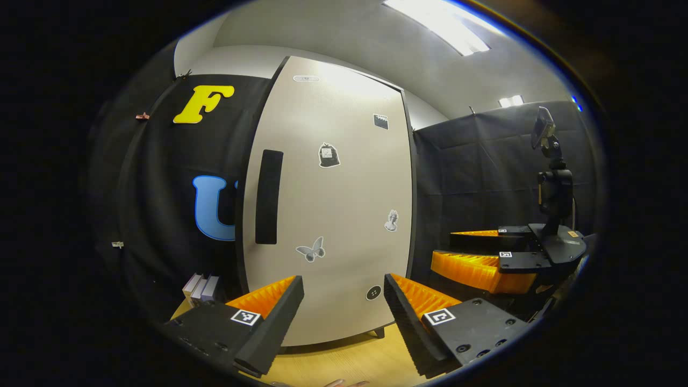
The range from the camera to the tall beige cabinet door at (328,204) is 31.2 cm.
The photo places point (473,168) at a depth of 92.0 cm.
A string stretched from the tall beige cabinet door at (328,204) to point (473,168) would measure 114.0 cm.
The actual distance between point (241,83) and point (465,169) is close to 159.8 cm.
Judging by eye, point (217,117) is 60.2 cm from the camera.
Point (408,236) has a depth from the camera of 38.4 cm.
In this image, the depth of point (293,246) is roughly 27.8 cm.
